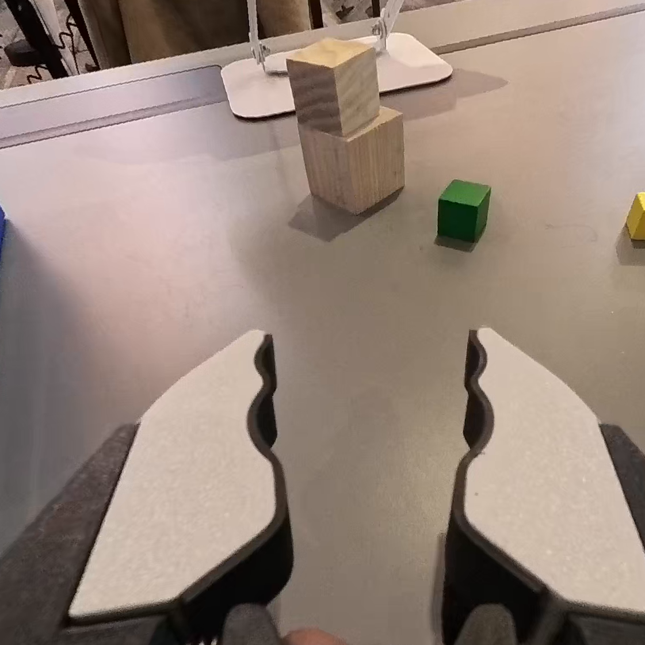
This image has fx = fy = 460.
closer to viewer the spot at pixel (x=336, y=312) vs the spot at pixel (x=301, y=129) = The spot at pixel (x=336, y=312).
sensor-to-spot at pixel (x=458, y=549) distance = 7 centimetres.
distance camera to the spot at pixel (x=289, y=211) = 35 centimetres.
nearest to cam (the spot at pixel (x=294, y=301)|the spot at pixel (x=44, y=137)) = The spot at pixel (x=294, y=301).
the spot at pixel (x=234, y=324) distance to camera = 27 centimetres.
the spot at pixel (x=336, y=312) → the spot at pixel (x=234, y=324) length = 6 centimetres.
